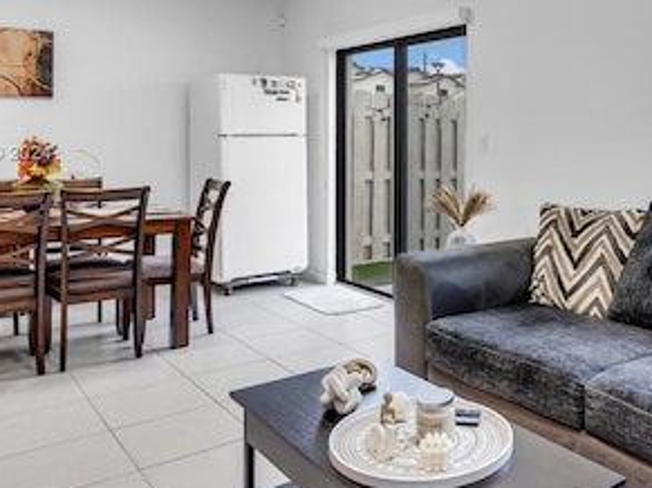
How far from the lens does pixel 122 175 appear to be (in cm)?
571

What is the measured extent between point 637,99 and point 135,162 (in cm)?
399

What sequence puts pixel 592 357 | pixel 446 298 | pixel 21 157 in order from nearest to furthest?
pixel 592 357 → pixel 446 298 → pixel 21 157

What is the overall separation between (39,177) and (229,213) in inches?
53.7

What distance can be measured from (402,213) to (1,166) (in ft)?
8.96

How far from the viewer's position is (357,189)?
5.60 metres

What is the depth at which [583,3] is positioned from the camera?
10.3 ft

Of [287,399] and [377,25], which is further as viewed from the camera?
[377,25]

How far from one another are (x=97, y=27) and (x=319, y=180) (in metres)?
1.97

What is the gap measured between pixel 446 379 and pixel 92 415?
152 cm

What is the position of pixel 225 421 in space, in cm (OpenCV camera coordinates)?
(-38, 72, 316)

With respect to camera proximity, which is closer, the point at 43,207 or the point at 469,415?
the point at 469,415

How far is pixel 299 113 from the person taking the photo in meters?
5.58

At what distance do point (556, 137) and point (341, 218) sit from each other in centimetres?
259

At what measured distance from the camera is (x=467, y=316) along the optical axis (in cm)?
286

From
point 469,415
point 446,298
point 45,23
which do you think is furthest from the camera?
point 45,23

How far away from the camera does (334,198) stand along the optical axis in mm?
5757

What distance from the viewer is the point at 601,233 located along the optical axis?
2.82m

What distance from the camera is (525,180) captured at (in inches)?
145

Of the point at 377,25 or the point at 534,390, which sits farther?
the point at 377,25

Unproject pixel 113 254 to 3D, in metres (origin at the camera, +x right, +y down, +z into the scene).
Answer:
(-1.07, 0.03, 4.06)

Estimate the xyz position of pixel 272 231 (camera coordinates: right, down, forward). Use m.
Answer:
(-0.37, -0.11, 5.60)

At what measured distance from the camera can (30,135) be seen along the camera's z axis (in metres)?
5.38
